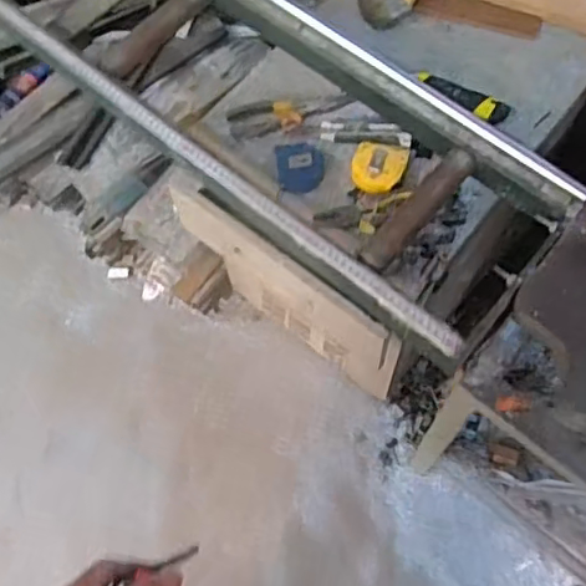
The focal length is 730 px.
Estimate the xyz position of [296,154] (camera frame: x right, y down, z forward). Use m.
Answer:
(0.005, -0.185, 0.966)

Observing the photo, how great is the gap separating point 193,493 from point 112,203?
1.967ft

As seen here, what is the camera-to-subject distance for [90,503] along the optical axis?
4.774 ft

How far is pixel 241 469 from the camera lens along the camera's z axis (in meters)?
1.450

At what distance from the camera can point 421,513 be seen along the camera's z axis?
4.560 ft

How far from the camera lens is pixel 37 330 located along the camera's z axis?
159.7cm

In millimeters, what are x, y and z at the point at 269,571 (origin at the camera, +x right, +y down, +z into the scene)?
(-42, 506, 1350)

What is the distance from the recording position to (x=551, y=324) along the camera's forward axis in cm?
80.8

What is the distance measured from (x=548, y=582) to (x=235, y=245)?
83.9 cm

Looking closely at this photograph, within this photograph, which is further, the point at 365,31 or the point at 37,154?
the point at 37,154

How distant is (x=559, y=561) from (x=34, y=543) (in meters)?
0.979

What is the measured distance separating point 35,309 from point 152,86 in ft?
1.814

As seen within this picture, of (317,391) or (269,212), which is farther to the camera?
(317,391)

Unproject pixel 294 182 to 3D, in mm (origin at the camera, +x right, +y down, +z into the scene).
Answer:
(2, -147, 960)

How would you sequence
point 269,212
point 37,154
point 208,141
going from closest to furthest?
1. point 269,212
2. point 208,141
3. point 37,154

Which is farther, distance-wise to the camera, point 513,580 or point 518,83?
point 513,580

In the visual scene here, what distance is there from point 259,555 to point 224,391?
0.338 meters

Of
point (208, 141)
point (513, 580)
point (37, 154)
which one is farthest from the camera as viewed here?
point (37, 154)

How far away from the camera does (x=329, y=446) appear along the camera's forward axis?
1.452m

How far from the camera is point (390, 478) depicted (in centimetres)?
141.9

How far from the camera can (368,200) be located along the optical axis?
3.124ft

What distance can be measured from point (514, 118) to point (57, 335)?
1057 millimetres

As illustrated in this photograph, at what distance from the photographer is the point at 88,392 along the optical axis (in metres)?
1.530
